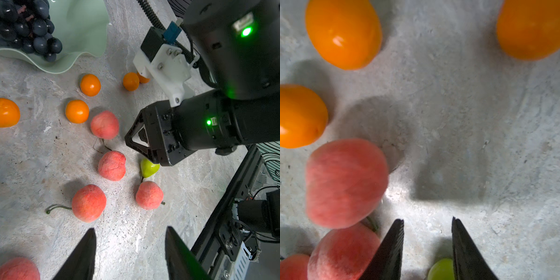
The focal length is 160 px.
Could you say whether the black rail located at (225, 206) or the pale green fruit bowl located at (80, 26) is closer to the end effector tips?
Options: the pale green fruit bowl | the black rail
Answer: the pale green fruit bowl
